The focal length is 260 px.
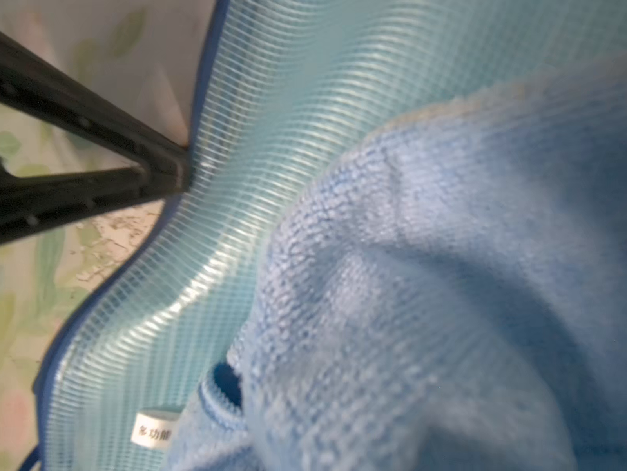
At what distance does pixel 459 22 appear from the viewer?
0.243 feet

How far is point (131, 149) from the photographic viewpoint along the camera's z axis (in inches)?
3.53

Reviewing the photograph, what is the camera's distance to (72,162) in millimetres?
144

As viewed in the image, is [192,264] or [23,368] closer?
[192,264]

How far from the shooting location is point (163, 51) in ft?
0.417

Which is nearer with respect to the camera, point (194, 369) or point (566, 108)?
point (566, 108)

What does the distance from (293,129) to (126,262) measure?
0.322 ft

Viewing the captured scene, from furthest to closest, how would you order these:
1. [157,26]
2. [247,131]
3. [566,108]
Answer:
[157,26] > [247,131] > [566,108]

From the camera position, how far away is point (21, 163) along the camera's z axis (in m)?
0.157

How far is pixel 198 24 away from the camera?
0.393ft

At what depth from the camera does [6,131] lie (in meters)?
0.161

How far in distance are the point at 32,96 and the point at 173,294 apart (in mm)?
76

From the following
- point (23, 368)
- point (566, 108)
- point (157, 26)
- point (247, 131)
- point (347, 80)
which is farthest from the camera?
point (23, 368)

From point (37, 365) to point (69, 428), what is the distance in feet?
0.122

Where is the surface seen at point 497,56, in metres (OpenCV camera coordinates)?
(0.051, -0.046, 0.073)

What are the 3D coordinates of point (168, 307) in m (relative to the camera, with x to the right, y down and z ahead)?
(-0.064, 0.030, 0.118)

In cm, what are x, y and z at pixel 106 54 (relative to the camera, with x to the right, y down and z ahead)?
(-10.7, -8.7, 14.1)

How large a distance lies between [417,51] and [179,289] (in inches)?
4.77

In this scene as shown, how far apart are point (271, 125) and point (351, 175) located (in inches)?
1.85

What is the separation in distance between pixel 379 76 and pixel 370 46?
0.010 metres

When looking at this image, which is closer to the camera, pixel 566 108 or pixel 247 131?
pixel 566 108

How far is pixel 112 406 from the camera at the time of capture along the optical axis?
12.8cm

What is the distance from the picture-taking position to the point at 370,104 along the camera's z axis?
0.272 feet
